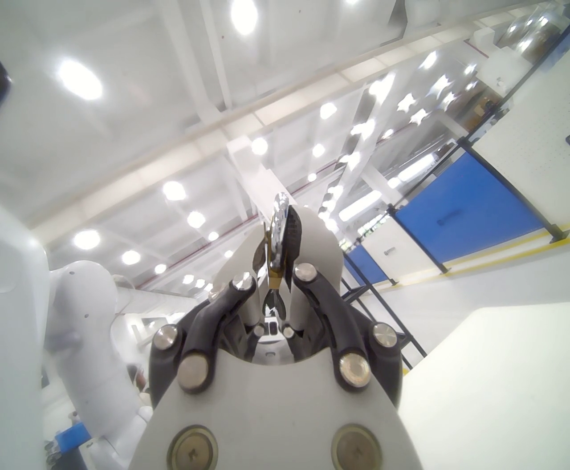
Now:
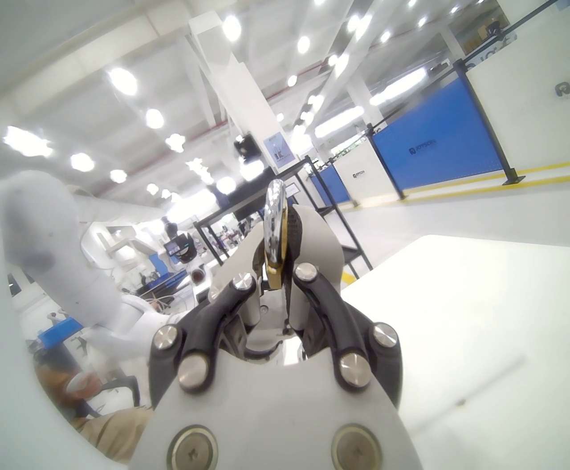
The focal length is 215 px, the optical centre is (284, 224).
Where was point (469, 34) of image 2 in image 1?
[467, 114]
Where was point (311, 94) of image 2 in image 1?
[330, 185]
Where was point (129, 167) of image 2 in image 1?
[170, 261]
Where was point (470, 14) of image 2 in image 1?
[463, 99]
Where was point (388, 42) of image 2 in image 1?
[392, 136]
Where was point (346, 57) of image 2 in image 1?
[357, 154]
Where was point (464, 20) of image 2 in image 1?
[459, 105]
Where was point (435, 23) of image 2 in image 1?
[432, 113]
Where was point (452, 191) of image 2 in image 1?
[498, 258]
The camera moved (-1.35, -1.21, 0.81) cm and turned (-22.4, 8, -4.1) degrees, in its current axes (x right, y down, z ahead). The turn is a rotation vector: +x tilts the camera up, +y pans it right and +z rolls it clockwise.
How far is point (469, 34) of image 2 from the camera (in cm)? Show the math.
Same point in image 1: (467, 114)
Lens distortion: too large to triangulate
Estimated depth ≈ 448.3 cm
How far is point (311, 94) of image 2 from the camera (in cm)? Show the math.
Same point in image 1: (330, 185)
Lens distortion: small
Without the rotation = (330, 185) rotated by (22.4, -8, 4.1) degrees = (310, 91)
Parallax in y = 91 − 94 = -3 px, too small to triangulate
Estimated depth ≈ 540.5 cm
